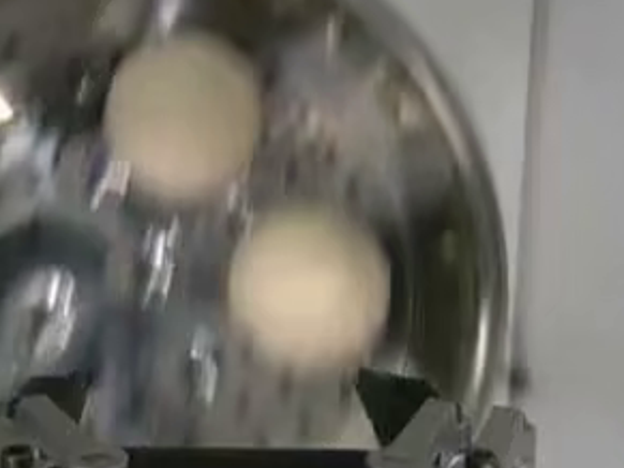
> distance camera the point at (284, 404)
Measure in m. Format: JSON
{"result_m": 0.347}
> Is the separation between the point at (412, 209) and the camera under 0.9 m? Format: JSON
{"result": true}
